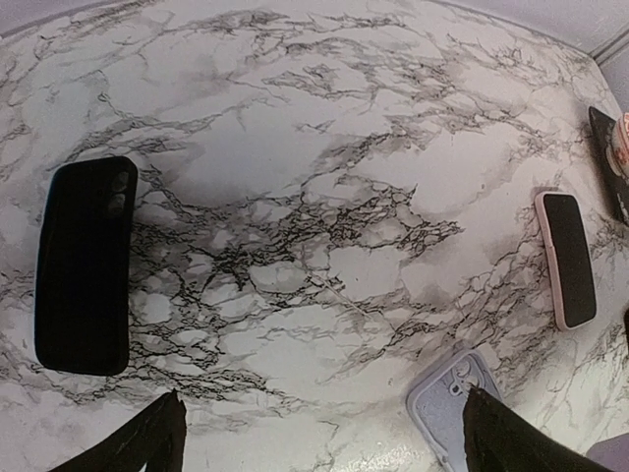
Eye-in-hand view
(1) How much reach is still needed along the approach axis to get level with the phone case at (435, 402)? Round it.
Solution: 10 centimeters
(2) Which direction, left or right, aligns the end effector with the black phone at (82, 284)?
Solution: left
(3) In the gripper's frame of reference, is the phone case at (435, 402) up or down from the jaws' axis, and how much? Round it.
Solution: down 13 centimeters
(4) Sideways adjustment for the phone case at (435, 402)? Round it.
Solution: right 9 centimeters
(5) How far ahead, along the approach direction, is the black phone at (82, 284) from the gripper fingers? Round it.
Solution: 9 centimeters
